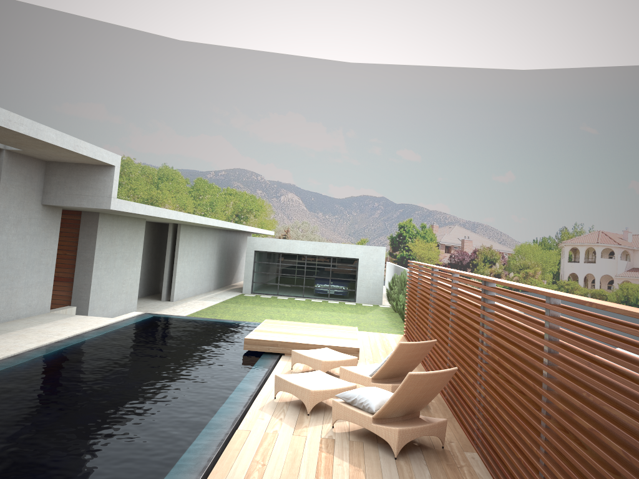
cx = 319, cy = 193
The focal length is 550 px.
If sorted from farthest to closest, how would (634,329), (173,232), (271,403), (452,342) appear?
(173,232) > (452,342) > (271,403) > (634,329)

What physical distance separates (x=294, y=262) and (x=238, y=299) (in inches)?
153

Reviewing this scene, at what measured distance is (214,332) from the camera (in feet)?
37.4

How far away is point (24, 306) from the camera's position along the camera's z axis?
11.2 meters

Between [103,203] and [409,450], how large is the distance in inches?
334

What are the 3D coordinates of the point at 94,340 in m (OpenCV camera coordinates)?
(-3.93, 2.57, 9.64)

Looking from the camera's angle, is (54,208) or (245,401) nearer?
(245,401)

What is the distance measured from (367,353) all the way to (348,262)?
1661 centimetres

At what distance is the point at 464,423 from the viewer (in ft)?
20.1

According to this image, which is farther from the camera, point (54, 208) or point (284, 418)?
point (54, 208)

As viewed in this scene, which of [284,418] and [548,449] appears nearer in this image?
[548,449]

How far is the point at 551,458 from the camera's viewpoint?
12.3 ft

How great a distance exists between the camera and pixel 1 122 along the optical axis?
25.6 ft

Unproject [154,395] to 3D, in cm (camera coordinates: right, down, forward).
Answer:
(-199, 244, 666)

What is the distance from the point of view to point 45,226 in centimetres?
1182

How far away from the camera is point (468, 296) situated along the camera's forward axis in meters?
6.41

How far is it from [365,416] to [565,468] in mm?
2464

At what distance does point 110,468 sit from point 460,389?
13.0ft

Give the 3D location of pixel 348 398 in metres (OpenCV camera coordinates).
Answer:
(0.31, 2.18, 5.84)

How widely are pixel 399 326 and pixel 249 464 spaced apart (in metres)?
14.8

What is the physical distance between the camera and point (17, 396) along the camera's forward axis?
6184 mm

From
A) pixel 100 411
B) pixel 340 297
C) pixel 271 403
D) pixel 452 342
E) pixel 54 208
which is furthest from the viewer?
pixel 340 297

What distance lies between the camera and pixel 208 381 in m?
7.48
